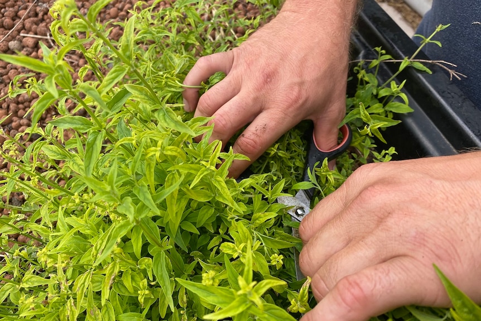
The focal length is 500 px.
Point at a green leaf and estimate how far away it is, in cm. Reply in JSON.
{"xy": [163, 276], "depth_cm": 36.7}
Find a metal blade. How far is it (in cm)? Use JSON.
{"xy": [298, 216], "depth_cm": 45.1}
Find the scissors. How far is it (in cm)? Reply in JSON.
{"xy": [307, 194], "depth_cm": 49.1}
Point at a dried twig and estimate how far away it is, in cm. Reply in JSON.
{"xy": [426, 61], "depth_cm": 52.8}
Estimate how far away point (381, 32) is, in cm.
57.3
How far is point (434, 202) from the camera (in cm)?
35.0
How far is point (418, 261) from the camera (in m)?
0.326
